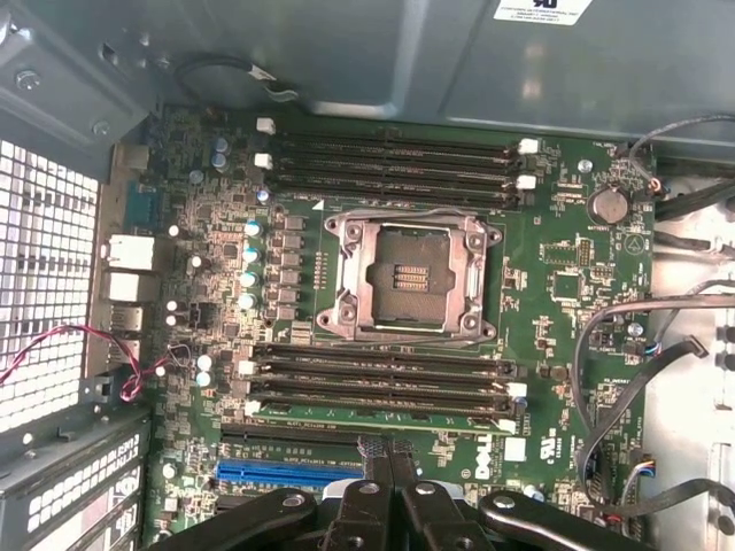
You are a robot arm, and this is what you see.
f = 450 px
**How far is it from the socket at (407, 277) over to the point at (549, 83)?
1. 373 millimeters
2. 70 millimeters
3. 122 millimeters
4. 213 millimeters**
3. 122 millimeters

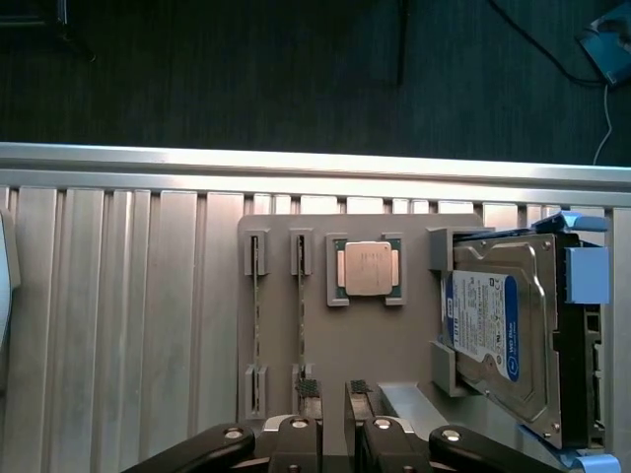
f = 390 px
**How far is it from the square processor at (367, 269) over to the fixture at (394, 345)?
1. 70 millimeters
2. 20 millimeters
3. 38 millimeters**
1. 70 millimeters

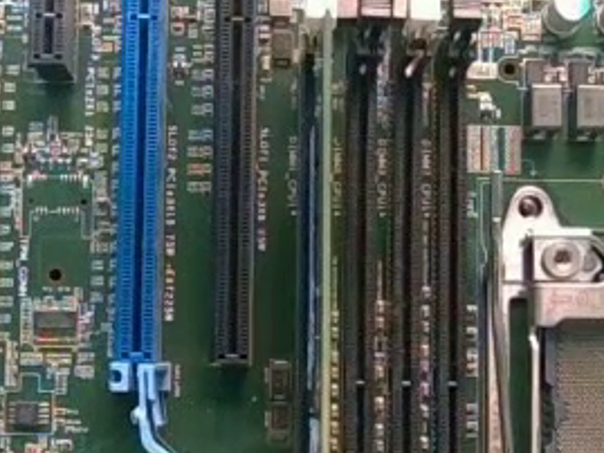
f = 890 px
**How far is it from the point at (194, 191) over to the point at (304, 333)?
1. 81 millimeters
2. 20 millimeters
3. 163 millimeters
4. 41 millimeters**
4. 41 millimeters

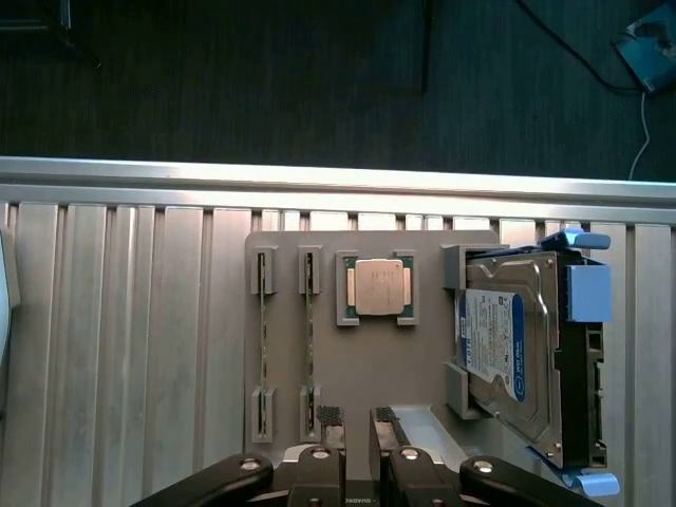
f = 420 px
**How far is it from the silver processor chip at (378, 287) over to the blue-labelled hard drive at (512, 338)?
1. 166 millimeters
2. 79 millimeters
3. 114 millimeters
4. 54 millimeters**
3. 114 millimeters

